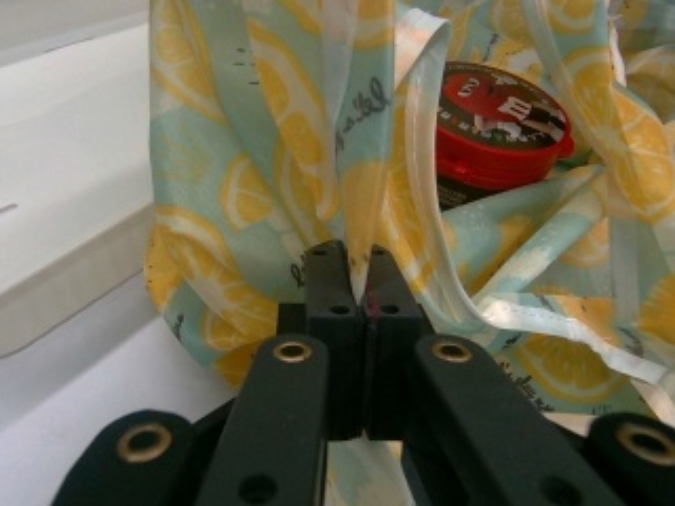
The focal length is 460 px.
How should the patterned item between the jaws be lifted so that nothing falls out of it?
Slowly, keeping it upright.
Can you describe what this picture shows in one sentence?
A black gripper is pinching light blue-green fabric printed with yellow citrus slices, with a round red container resting in its folds.
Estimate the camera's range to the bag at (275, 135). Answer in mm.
118
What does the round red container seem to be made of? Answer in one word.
Plastic
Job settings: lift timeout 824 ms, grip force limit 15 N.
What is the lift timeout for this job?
The lift timeout is 824 ms.
